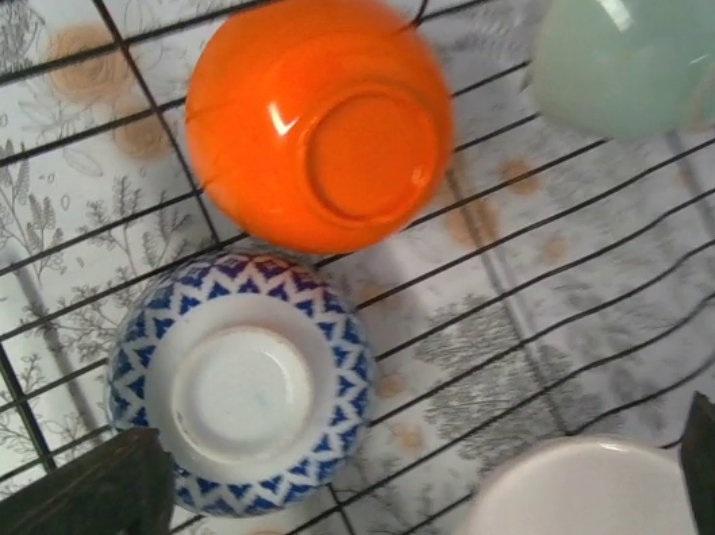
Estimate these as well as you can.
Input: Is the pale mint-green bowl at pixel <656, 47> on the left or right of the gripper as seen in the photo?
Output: Pretty sure it's right.
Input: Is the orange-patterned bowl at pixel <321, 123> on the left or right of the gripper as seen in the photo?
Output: Pretty sure it's left.
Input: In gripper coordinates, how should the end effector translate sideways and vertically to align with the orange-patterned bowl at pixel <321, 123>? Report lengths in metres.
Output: It's 0.038 metres left and 0.024 metres up.
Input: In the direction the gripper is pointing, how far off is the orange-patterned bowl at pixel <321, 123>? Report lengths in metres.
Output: 0.132 metres forward.
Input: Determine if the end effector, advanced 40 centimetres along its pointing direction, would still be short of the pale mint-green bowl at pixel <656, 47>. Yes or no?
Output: No
